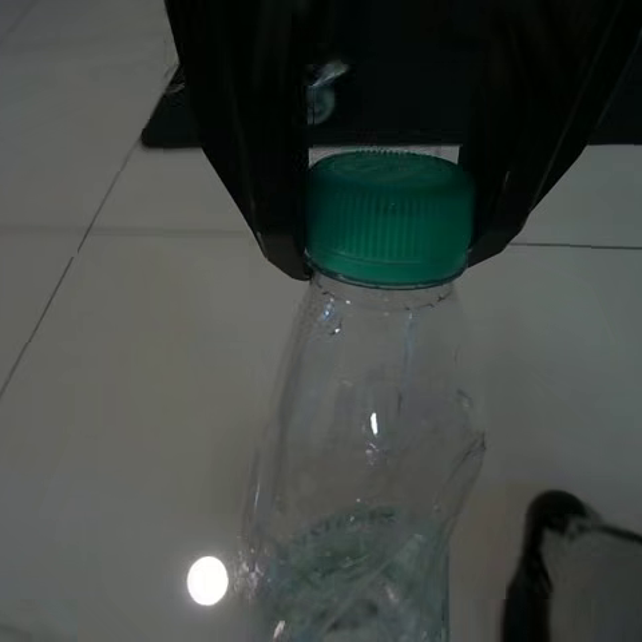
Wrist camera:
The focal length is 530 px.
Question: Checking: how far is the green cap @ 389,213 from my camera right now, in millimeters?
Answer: 82 mm

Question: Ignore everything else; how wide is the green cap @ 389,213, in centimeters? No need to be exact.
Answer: 3 cm

